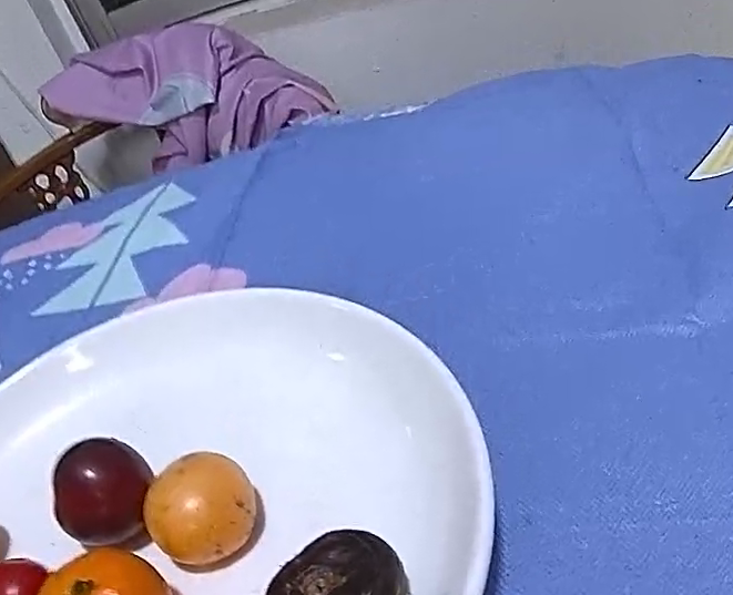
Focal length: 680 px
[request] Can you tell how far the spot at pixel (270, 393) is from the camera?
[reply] 276 millimetres
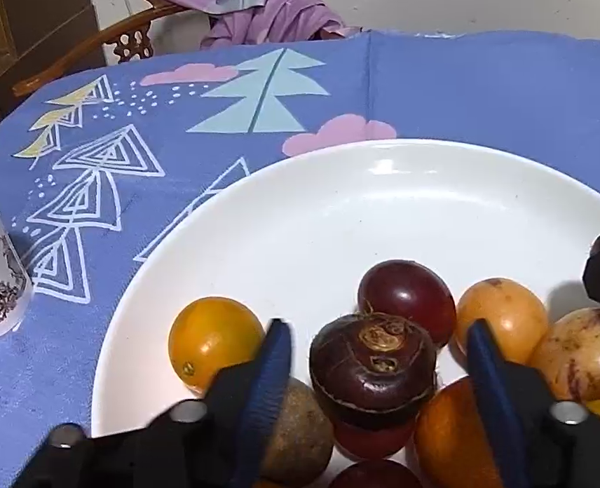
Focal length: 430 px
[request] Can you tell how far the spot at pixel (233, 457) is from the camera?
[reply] 73 millimetres
